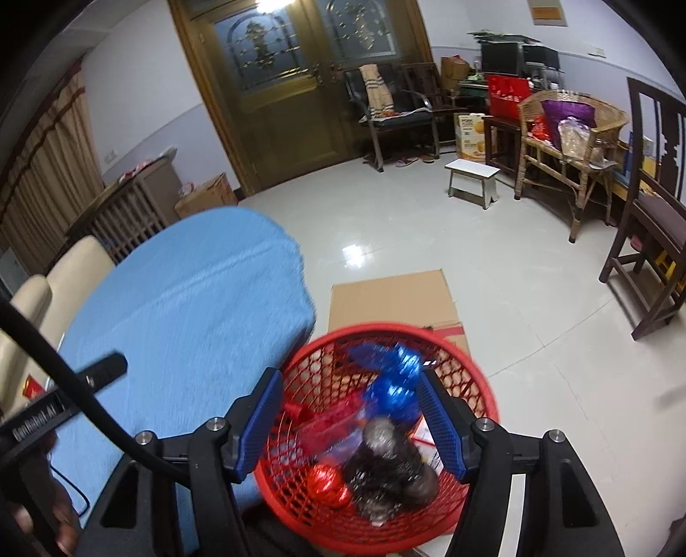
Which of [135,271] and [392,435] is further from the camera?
[135,271]

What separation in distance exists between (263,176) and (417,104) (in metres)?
1.689

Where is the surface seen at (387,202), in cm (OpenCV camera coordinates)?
(26.8, -65.4, 163.5)

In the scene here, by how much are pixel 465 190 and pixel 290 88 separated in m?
1.834

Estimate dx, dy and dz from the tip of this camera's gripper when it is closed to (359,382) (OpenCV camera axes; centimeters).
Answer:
(1.6, 7.3, 21.6)

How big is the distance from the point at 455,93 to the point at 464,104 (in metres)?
0.161

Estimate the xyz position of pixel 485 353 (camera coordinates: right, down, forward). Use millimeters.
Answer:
(485, 182, 816)

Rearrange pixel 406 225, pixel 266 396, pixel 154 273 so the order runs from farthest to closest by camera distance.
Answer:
1. pixel 406 225
2. pixel 154 273
3. pixel 266 396

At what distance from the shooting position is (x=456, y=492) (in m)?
0.195

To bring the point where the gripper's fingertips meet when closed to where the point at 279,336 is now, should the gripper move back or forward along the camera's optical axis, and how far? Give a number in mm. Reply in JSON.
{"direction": "forward", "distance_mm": 136}

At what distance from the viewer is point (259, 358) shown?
9.58 inches

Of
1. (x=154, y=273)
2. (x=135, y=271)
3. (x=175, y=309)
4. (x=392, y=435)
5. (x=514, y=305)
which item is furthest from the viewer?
(x=514, y=305)

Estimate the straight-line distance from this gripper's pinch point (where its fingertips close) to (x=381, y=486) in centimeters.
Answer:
15.5

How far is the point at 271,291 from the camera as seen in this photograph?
0.307m

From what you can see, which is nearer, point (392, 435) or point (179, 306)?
point (392, 435)

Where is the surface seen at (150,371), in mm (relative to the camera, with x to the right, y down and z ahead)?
(-261, 92, 269)

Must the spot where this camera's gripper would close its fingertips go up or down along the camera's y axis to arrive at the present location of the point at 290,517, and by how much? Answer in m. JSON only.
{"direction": "down", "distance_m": 0.154}

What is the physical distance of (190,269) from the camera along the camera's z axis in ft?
1.358

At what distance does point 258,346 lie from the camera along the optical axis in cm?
25.3

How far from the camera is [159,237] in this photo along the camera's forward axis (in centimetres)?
63.4

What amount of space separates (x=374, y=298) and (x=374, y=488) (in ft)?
1.109

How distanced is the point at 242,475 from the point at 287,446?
0.722 ft

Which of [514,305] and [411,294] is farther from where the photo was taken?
[514,305]

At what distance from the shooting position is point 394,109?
196.8 cm

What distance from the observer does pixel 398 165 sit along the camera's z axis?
2.056 metres

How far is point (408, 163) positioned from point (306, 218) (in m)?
1.082

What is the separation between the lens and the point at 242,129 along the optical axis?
1964 mm
